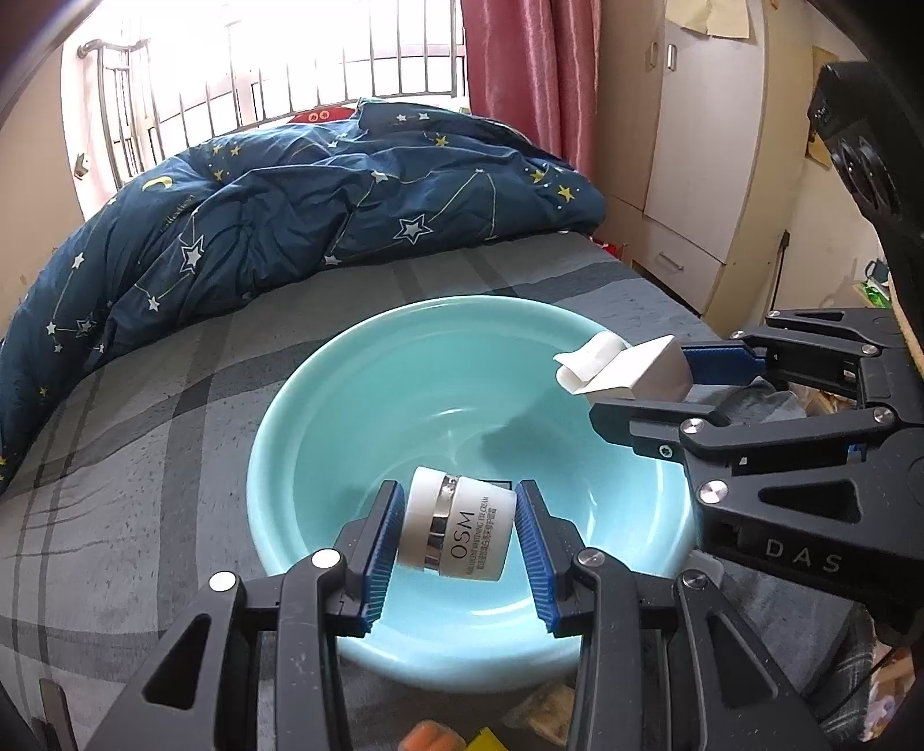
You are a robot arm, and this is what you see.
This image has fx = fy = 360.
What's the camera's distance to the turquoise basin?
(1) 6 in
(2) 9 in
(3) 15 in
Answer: 2
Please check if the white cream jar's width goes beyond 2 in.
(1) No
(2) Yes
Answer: 1
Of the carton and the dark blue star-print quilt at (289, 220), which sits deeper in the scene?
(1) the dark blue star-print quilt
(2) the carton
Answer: 1
